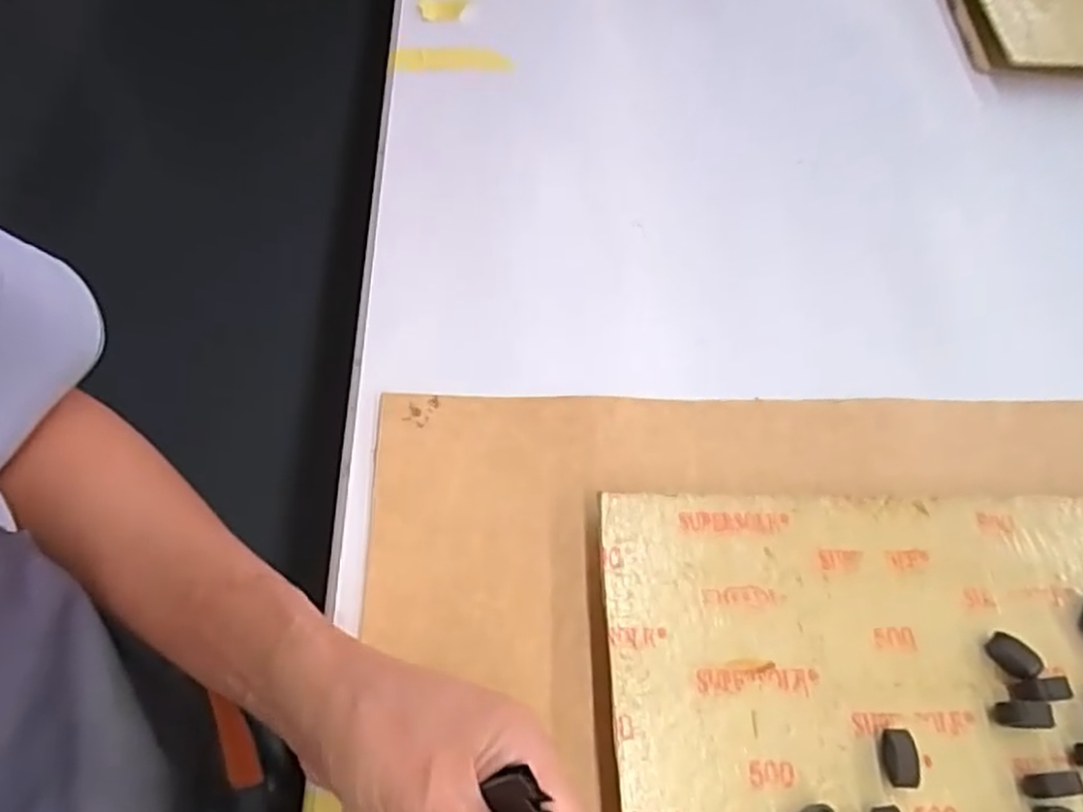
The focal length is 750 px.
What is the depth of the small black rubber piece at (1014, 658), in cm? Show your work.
Opposite edges: (990, 636), (1038, 676)
Physical size: about 2.7 cm
Size in pixels = sqrt((1038 - 990)^2 + (676 - 636)^2) = 62 px
Distance = focal length * physical size / size in pixels = 750 * 2.7 / 62 = 32.7 cm
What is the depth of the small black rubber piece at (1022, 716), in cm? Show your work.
Opposite edges: (990, 713), (1053, 716)
Physical size: about 2.7 cm
Size in pixels = sqrt((1053 - 990)^2 + (716 - 713)^2) = 63 px
Distance = focal length * physical size / size in pixels = 750 * 2.7 / 63 = 32.1 cm
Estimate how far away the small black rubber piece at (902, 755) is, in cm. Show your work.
Opposite edges: (900, 728), (900, 788)
Physical size: about 2.5 cm
Size in pixels = 788 - 728 = 60 px
Distance = focal length * physical size / size in pixels = 750 * 2.5 / 60 = 31.2 cm
